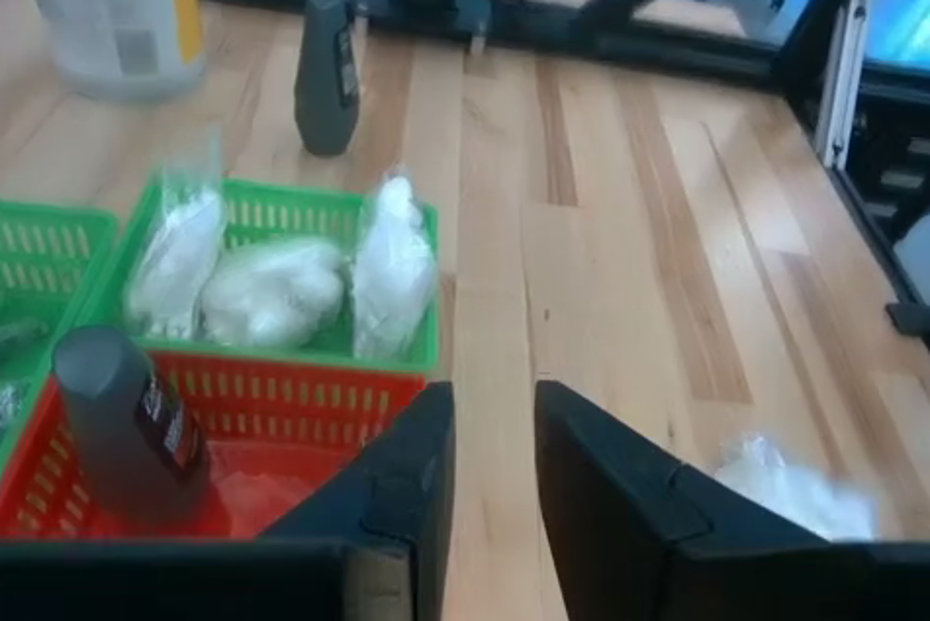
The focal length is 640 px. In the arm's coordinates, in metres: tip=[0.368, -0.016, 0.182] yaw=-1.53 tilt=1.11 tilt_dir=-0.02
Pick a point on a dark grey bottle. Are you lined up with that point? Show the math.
Dark grey bottle: pixel (325, 93)
Where the gripper would land, going straight down: below the picture
Gap right in the picture ≈ -0.072 m
Gap up in the picture ≈ 0.313 m
Picture right, in the arm's axes = (cos(yaw), sin(yaw)) = (cos(-1.53), sin(-1.53)) = (0.041, -0.999)
Picture up, in the arm's axes = (-sin(yaw), cos(yaw)) = (0.999, 0.041)
Move = gap right * picture right + gap up * picture up = -0.072 * (0.041, -0.999) + 0.313 * (0.999, 0.041) = (0.310, 0.085) m
Goal = tip + move = (0.368, -0.016) + (0.310, 0.085) = (0.678, 0.069) m
Length of the move = sqrt(0.310^2 + 0.085^2) = 0.321 m
Lined up (within 0.02 m)? 0.321 >= 0.02, so no
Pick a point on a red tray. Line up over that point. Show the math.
Red tray: pixel (290, 416)
Where the gripper would land, going straight down: below the picture
Gap right in the picture ≈ -0.060 m
Gap up in the picture ≈ 0.099 m
Picture right, in the arm's axes = (cos(yaw), sin(yaw)) = (cos(-1.53), sin(-1.53)) = (0.041, -0.999)
Picture up, in the arm's axes = (-sin(yaw), cos(yaw)) = (0.999, 0.041)
Move = gap right * picture right + gap up * picture up = -0.060 * (0.041, -0.999) + 0.099 * (0.999, 0.041) = (0.096, 0.064) m
Goal = tip + move = (0.368, -0.016) + (0.096, 0.064) = (0.464, 0.048) m
Length of the move = sqrt(0.096^2 + 0.064^2) = 0.115 m
Lined up before the move (within 0.02 m)? 0.115 >= 0.02, so no
